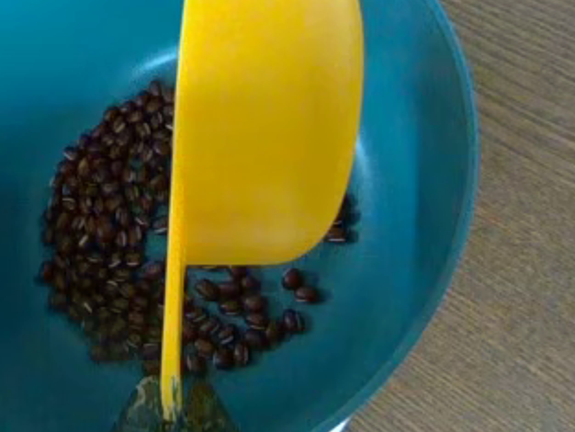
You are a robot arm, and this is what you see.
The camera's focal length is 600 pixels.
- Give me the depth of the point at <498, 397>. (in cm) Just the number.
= 22.0
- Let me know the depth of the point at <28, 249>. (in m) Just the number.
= 0.212
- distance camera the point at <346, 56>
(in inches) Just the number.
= 4.3
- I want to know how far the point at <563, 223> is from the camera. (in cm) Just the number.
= 23.3
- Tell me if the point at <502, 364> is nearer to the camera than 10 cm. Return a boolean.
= false
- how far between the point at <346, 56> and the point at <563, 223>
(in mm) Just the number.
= 154
